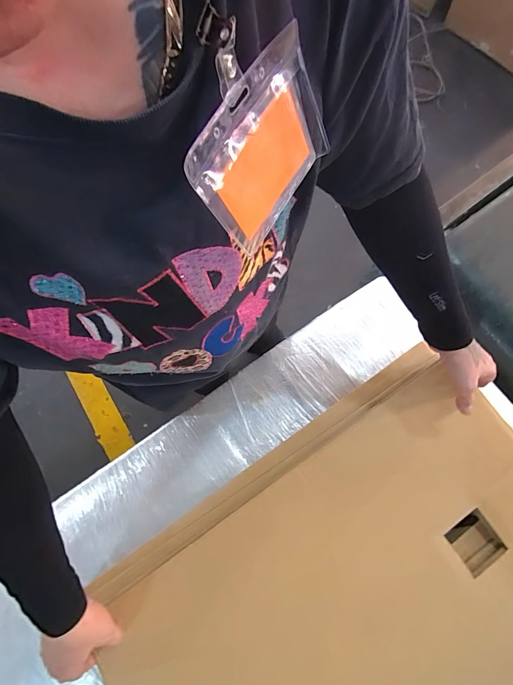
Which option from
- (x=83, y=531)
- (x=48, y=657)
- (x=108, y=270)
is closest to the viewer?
(x=108, y=270)

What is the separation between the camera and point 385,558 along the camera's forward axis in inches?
20.70

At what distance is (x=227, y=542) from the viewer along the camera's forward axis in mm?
531

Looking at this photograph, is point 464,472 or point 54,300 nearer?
point 54,300

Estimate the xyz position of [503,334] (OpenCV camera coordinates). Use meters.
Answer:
(0.545, -0.018, 0.746)

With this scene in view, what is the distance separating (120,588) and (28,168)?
557 millimetres

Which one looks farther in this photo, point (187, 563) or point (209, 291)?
point (187, 563)

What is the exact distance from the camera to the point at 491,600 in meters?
0.493

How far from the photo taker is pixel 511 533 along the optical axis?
19.59 inches

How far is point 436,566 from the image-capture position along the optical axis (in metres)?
0.503

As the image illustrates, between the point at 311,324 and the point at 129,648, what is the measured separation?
1.911ft

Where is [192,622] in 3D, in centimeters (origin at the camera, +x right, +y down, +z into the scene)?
(-9.2, 40.5, 49.0)

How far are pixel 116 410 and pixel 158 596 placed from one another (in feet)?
3.087

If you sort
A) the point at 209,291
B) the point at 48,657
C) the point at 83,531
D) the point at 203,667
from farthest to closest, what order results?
the point at 83,531
the point at 203,667
the point at 48,657
the point at 209,291

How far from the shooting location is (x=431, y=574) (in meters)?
0.503

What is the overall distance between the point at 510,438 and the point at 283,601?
0.437 meters

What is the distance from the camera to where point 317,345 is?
667 millimetres

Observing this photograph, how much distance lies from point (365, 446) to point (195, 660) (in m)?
0.388

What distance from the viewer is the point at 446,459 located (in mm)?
531

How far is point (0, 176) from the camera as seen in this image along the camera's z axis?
6.27 inches

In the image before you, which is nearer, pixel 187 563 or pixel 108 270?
pixel 108 270

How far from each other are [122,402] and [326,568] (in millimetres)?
994

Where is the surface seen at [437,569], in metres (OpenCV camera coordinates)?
(0.269, 0.337, 0.502)
